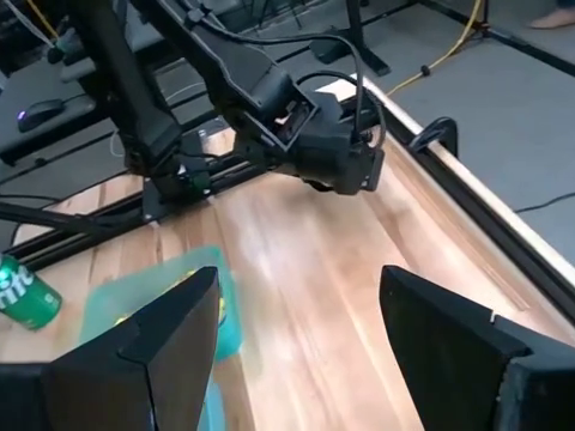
Am I right that pixel (x=434, y=67) is closer to the camera than pixel (x=355, y=333), or not? Return a boolean. False
Which is farther out, pixel (x=262, y=66) or pixel (x=455, y=49)? Answer in a sentence. Of pixel (x=262, y=66) and pixel (x=455, y=49), the camera is farther from pixel (x=455, y=49).
which of pixel (x=573, y=175) and pixel (x=560, y=53) does the camera see from farther away
Answer in a sentence. When pixel (x=573, y=175) and pixel (x=560, y=53) are compared by camera distance, the farther is pixel (x=560, y=53).
Please estimate how far pixel (x=455, y=49) lies from pixel (x=560, y=53). Tell me briefly. Straight-line distance, pixel (x=455, y=49) to pixel (x=560, y=53): 0.51 m.
Camera-to-pixel (x=441, y=327) range? Answer in a sentence. From the viewpoint of this photo, pixel (x=441, y=327) is 0.08 m away.
